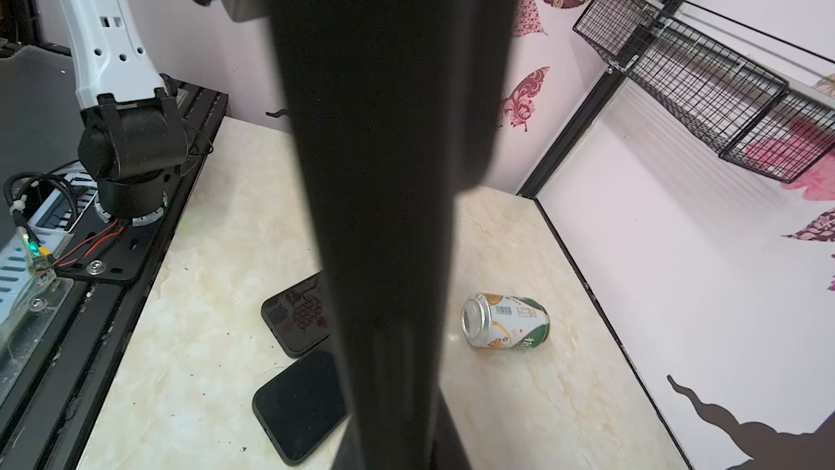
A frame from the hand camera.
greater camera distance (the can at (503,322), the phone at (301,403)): The can
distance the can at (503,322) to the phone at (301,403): 26.1 centimeters
